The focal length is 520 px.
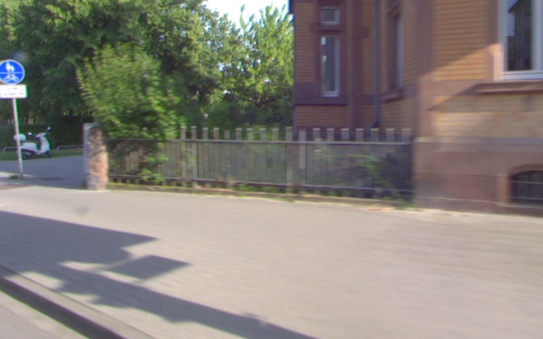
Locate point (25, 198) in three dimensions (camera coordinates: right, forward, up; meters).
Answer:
(-4.53, 10.45, -0.50)

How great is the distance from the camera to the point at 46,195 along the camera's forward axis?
34.9 feet

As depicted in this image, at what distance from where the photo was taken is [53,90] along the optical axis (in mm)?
29705

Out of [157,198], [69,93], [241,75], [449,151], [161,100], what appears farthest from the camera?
[241,75]

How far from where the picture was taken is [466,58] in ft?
24.3

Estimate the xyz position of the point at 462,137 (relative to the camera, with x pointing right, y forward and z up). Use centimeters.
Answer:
(289, 752, 45)

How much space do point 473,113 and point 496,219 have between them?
156 centimetres

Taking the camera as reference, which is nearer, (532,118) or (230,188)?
(532,118)

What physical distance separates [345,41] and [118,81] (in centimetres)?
509

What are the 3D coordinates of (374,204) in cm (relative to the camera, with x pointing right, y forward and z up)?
(166, 825, -55)

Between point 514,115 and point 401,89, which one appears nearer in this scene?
point 514,115

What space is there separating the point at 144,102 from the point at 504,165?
7302 millimetres

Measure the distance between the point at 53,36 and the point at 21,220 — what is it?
25.5 m

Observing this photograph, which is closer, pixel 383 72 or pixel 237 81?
pixel 383 72

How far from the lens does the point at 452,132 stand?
300 inches

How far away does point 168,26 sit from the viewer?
34.5 metres

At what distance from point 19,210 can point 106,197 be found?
1.47 m

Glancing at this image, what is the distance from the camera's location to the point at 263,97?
45600 millimetres

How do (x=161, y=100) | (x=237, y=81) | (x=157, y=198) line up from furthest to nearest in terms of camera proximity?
(x=237, y=81)
(x=161, y=100)
(x=157, y=198)

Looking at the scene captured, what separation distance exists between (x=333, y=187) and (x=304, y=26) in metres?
4.70

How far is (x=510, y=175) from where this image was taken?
722 centimetres

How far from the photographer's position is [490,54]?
284 inches

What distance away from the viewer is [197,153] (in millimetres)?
10487
